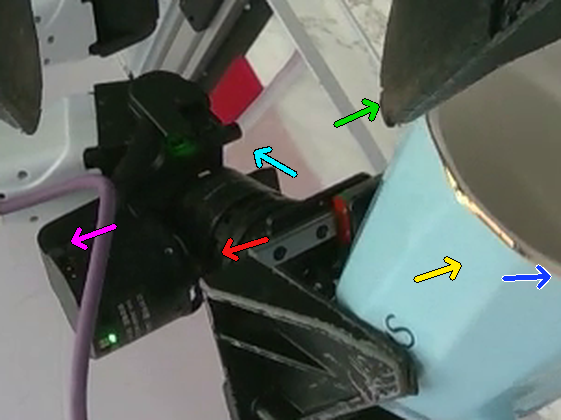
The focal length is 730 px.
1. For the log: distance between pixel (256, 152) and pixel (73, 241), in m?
0.384 meters
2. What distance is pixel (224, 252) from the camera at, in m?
0.324 meters
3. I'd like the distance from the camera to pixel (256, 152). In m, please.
0.705 meters
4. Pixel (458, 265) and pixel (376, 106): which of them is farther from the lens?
pixel (376, 106)
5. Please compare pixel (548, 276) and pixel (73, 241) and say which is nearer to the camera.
pixel (548, 276)
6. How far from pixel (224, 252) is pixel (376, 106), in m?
0.255 meters
